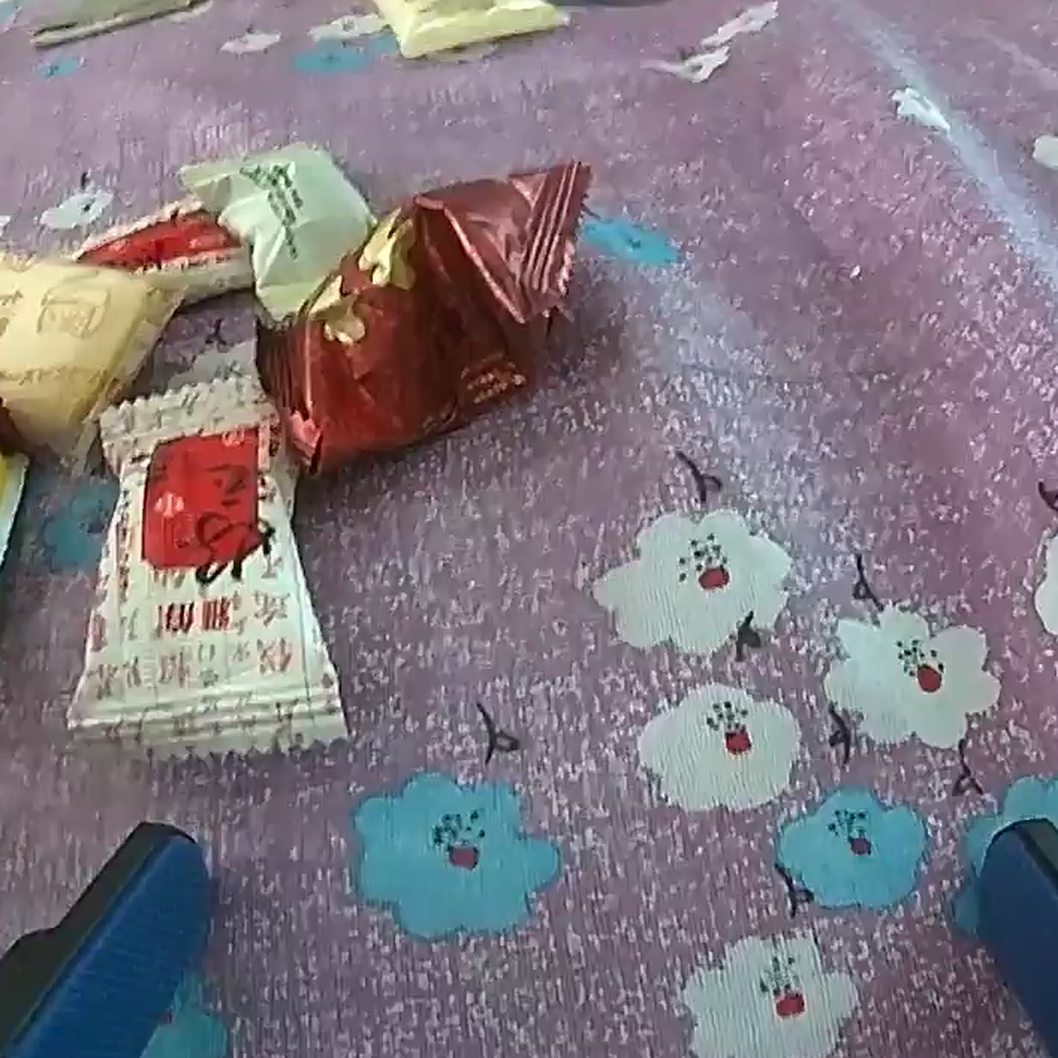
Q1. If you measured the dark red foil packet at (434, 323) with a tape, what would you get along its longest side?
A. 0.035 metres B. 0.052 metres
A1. B

